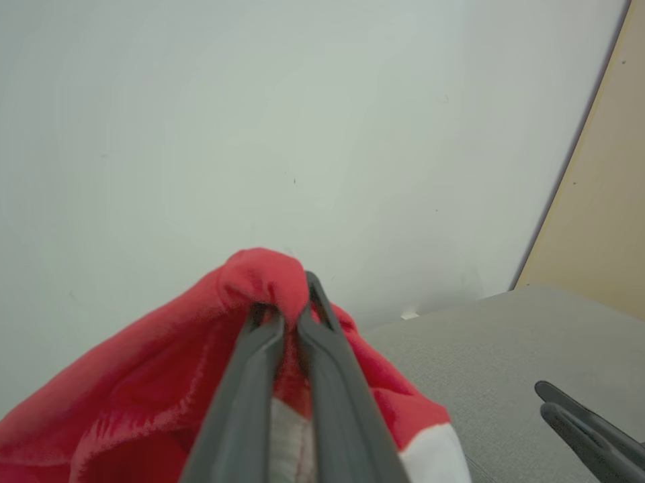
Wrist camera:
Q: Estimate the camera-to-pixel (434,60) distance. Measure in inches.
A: about 32.8 inches
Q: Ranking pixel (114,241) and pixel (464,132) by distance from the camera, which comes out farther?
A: pixel (464,132)
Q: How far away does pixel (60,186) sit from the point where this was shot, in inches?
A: about 17.3 inches
